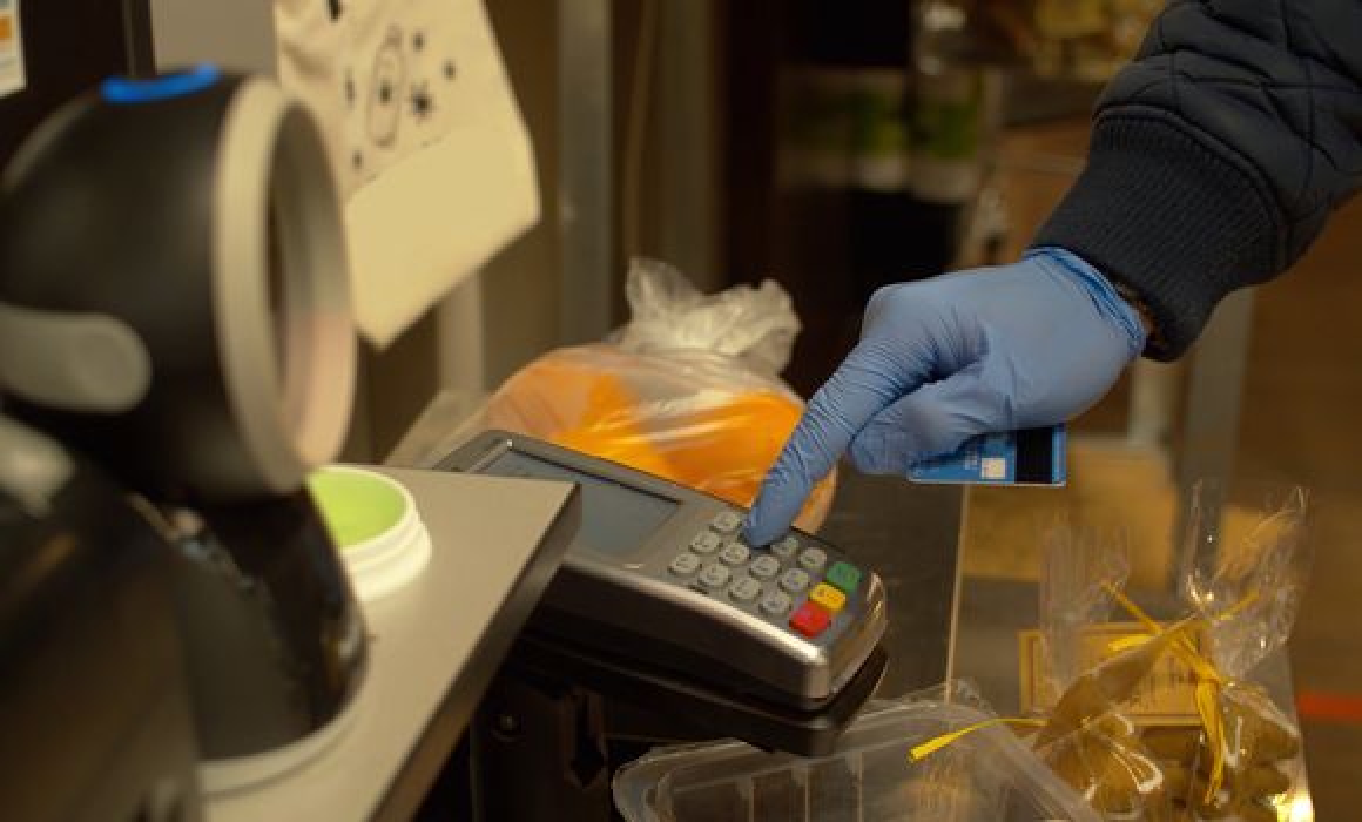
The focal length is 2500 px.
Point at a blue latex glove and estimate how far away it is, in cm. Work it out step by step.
Location: (956, 372)
Endpoints: (750, 517), (1111, 292)
Span in pixels = √((1111 − 750)² + (517 − 292)²) = 425 px
Real span ≈ 18.6 cm
Distance from the camera = focal length × real span ÷ span in pixels = 2500 × 18.6 ÷ 425 = 109.4 cm
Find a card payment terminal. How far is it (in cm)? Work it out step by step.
Location: (696, 583)
Endpoints: (442, 461), (860, 663)
Span in pixels = √((860 − 442)² + (663 − 461)²) = 464 px
Real span ≈ 17.2 cm
Distance from the camera = focal length × real span ÷ span in pixels = 2500 × 17.2 ÷ 464 = 92.7 cm
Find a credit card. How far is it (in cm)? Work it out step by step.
Location: (1003, 461)
Endpoints: (909, 473), (1067, 454)
Span in pixels = √((1067 − 909)² + (473 − 454)²) = 159 px
Real span ≈ 6.7 cm
Distance from the camera = focal length × real span ÷ span in pixels = 2500 × 6.7 ÷ 159 = 105.3 cm
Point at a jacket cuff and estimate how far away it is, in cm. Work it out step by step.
Location: (1168, 221)
Endpoints: (1090, 146), (1236, 287)
Span in pixels = √((1236 − 1090)² + (287 − 146)²) = 203 px
Real span ≈ 9.3 cm
Distance from the camera = focal length × real span ÷ span in pixels = 2500 × 9.3 ÷ 203 = 114.5 cm
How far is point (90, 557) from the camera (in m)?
0.668
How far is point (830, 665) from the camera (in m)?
0.911
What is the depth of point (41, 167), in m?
0.696
